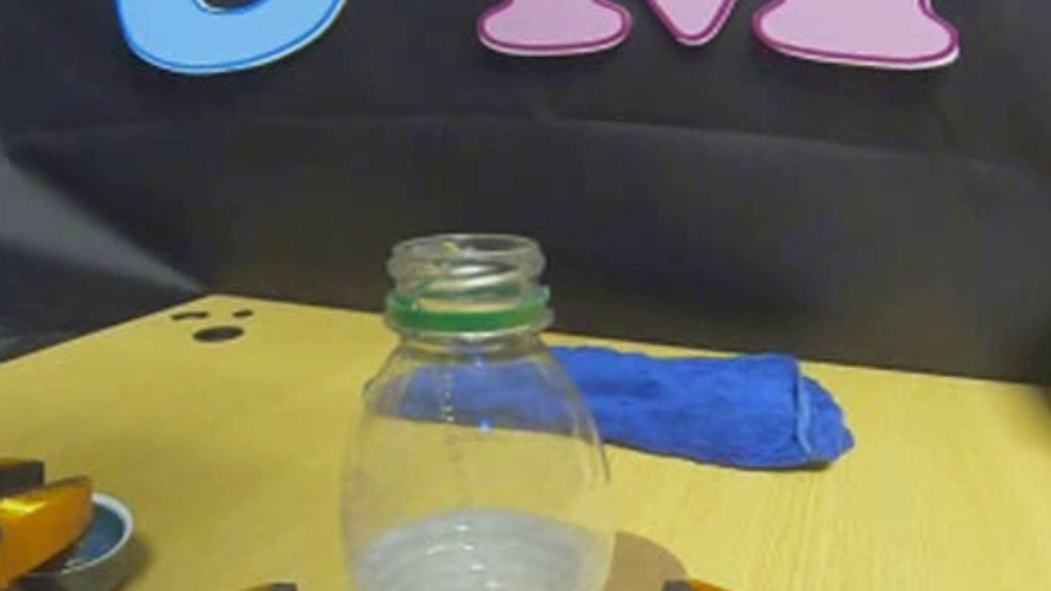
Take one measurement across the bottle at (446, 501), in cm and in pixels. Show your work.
Actual span ~ 6.5 cm
Opposite edges: (341, 501), (610, 501)
Apparent span = 610 - 341 = 269 px
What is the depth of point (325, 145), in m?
0.630
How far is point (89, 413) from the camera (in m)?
0.510
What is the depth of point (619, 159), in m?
0.550
